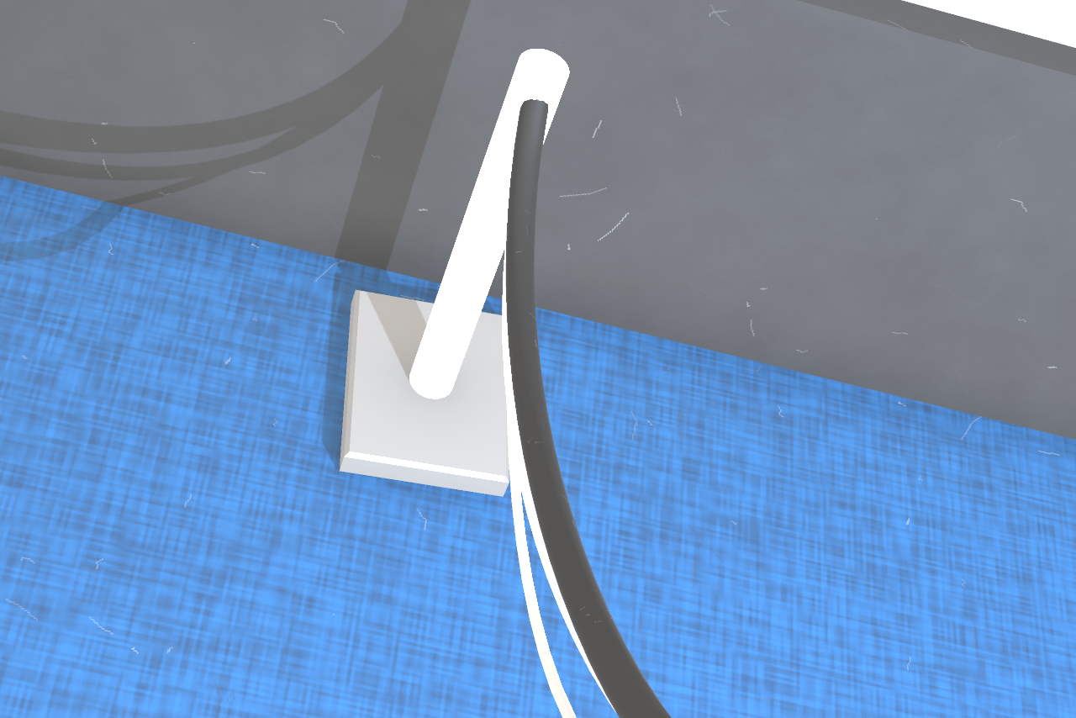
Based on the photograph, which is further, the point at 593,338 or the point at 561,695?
the point at 593,338

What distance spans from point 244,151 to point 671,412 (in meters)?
0.245

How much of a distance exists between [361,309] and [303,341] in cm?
3.1

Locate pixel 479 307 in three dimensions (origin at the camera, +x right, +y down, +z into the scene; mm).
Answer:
(-26, -23, 948)

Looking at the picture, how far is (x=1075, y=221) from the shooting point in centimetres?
99.4

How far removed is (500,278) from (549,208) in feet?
0.185

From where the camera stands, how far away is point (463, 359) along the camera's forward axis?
1012 millimetres

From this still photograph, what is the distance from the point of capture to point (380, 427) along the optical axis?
97.2 cm

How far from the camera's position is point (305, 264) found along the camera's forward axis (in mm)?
1045

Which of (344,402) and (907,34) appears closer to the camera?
(907,34)

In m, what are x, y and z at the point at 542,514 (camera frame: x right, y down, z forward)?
(0.002, 0.051, 0.689)

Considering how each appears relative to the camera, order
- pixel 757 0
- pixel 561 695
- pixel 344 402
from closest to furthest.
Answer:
pixel 561 695 < pixel 757 0 < pixel 344 402

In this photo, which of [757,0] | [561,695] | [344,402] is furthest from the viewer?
[344,402]

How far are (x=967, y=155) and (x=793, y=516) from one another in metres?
0.193

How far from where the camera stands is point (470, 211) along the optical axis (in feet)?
2.973

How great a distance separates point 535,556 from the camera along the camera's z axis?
96.7 centimetres

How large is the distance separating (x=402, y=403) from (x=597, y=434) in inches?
4.01

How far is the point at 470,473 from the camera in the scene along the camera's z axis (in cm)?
97.0

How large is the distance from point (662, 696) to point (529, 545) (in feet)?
0.309

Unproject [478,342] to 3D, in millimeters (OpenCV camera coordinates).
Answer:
(-29, -8, 1022)

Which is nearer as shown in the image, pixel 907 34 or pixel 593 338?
pixel 907 34

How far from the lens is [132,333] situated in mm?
989

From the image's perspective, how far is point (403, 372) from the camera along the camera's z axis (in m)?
0.997
